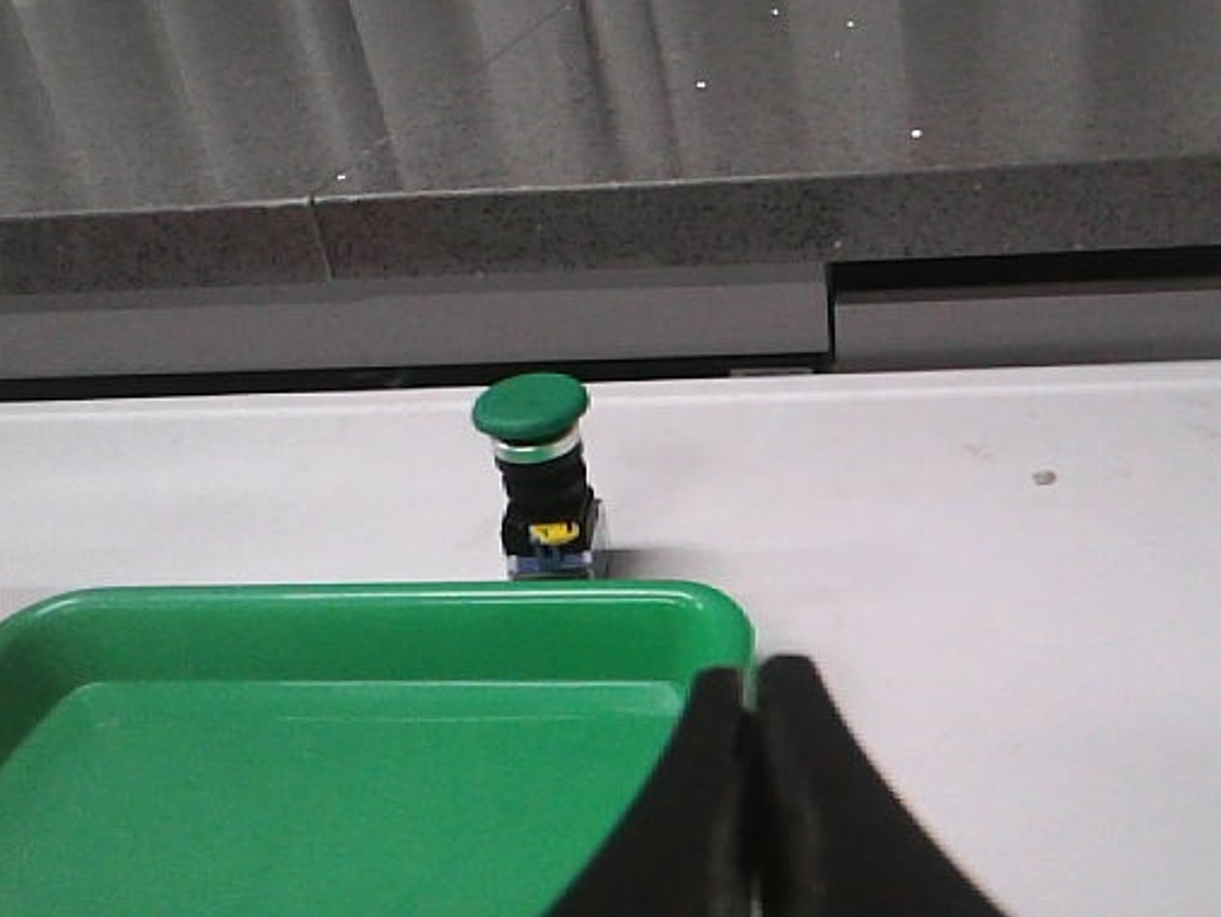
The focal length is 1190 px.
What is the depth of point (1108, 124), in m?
0.524
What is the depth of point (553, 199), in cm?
51.7
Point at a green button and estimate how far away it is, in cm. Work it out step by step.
Pixel: (527, 409)
Endpoints: (474, 407), (585, 407)
Span in the image = 585 − 474 = 111 px
True span ≈ 3.6 cm
Distance from the camera = focal length × true span ÷ span in the image = 1190 × 3.6 ÷ 111 = 38.6 cm
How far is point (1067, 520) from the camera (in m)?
0.438
